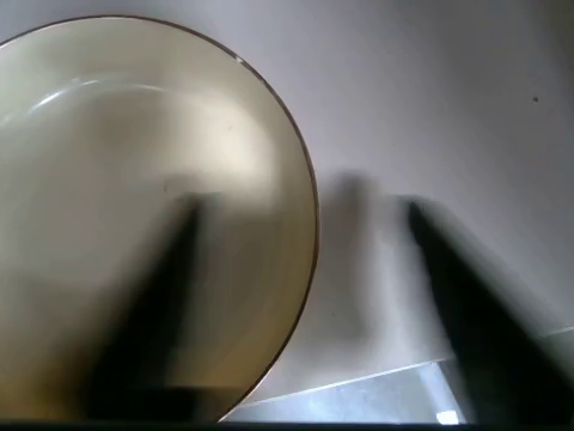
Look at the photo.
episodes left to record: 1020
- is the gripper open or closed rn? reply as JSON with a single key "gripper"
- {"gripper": "open"}
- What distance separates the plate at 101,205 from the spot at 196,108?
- 5.2 cm.
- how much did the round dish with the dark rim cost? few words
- Can't tell from the photo.
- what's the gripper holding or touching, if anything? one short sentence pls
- It doesn't appear to be holding anything, though the rim of a cream dish is between its fingers.
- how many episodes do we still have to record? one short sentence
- There are 1020 episodes left to record.
